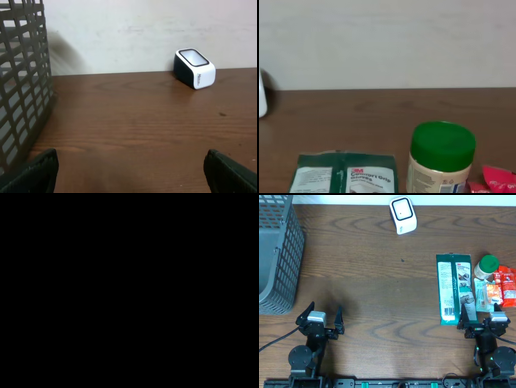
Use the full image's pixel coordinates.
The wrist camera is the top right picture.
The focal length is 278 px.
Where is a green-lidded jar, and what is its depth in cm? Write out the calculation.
Pixel: (440, 165)
Edges: (409, 160), (469, 172)
Size in the image = √((469 - 409)² + (172 - 160)²) = 61 px
True size ≈ 6.1 cm
Distance from the camera = focal length · true size / size in the image = 278 · 6.1 / 61 = 27.8 cm
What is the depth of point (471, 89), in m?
0.609
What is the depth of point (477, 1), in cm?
52.3
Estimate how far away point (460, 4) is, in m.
0.527
